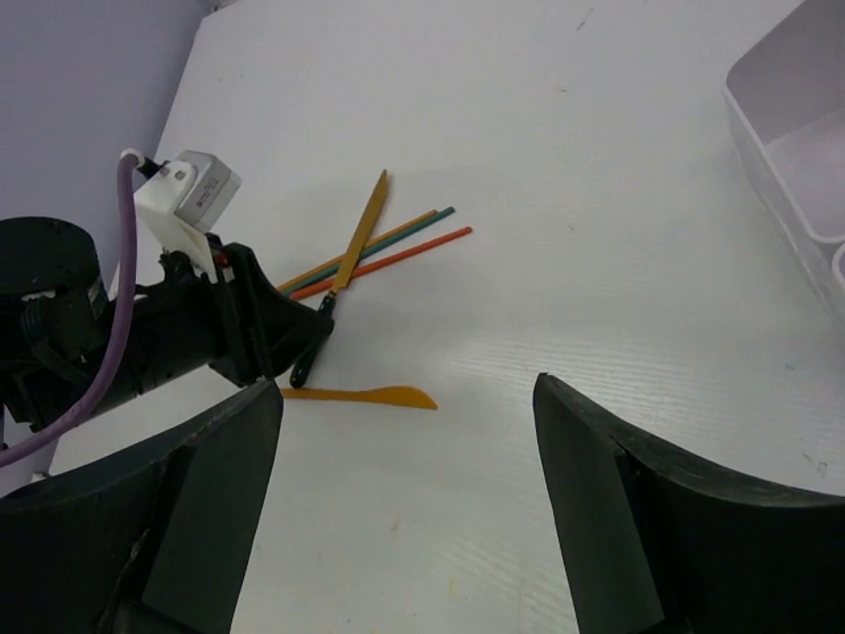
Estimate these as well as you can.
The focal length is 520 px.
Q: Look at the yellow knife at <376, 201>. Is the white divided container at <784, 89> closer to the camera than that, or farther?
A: closer
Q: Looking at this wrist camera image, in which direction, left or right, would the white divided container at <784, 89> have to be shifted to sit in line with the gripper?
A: left
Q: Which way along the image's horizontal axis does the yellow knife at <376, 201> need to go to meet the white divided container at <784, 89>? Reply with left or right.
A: right
